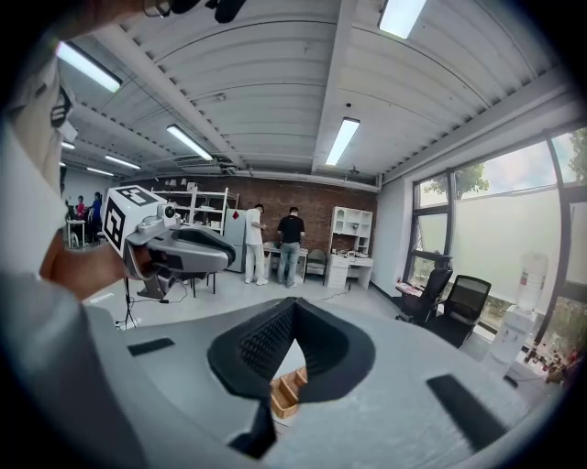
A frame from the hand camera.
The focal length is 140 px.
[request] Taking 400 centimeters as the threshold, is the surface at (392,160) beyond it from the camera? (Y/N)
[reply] N
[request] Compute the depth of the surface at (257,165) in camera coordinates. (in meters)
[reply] 3.671 meters from the camera.
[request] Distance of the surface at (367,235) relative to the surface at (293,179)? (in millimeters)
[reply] My estimate is 2369 millimeters.
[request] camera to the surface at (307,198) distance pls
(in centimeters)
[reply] The surface at (307,198) sits about 360.9 centimeters away.
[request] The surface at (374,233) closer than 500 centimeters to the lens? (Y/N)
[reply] Y
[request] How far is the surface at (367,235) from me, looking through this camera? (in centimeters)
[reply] Estimated at 329.9 centimeters.
